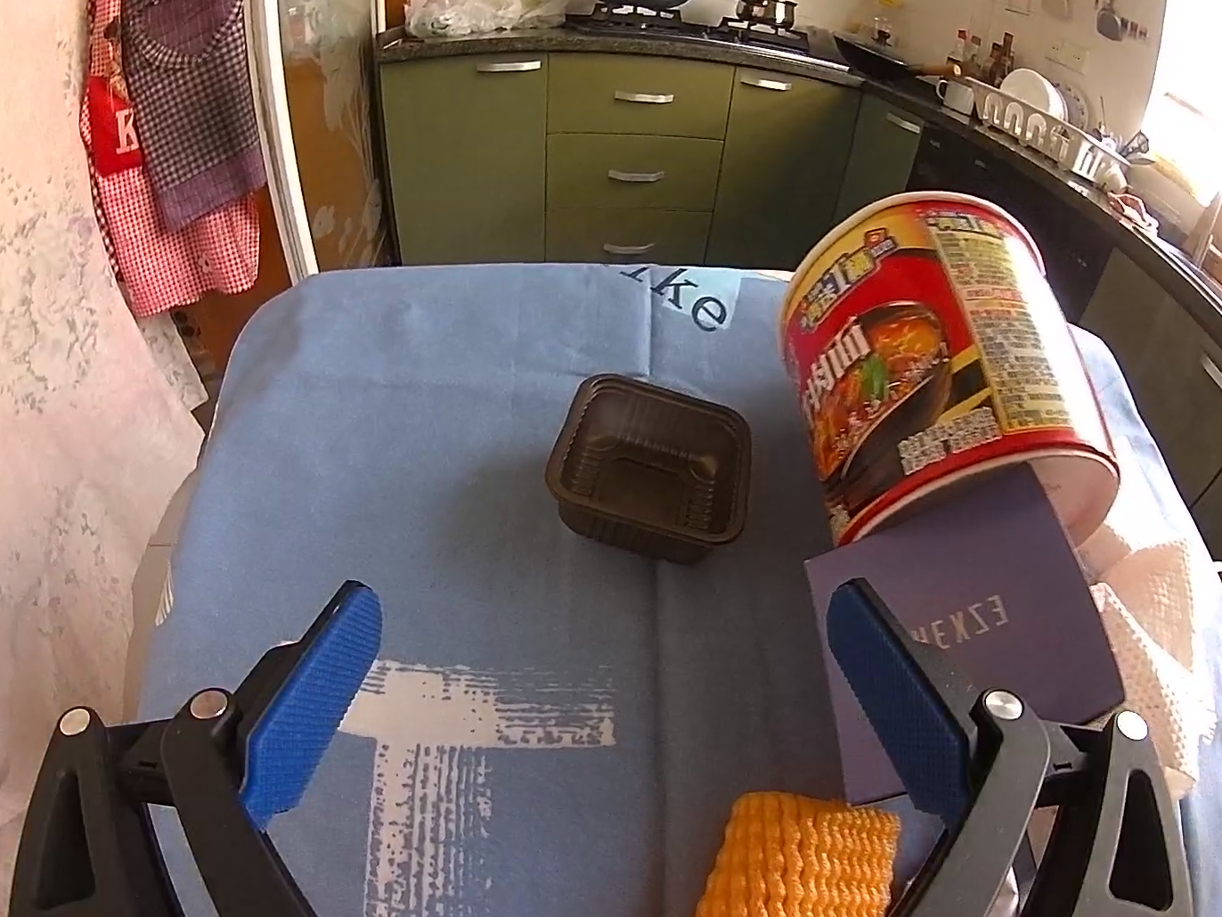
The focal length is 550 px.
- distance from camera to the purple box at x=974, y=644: 0.107 m.
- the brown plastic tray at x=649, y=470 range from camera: 0.229 m.
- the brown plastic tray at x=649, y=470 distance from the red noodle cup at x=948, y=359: 0.129 m.
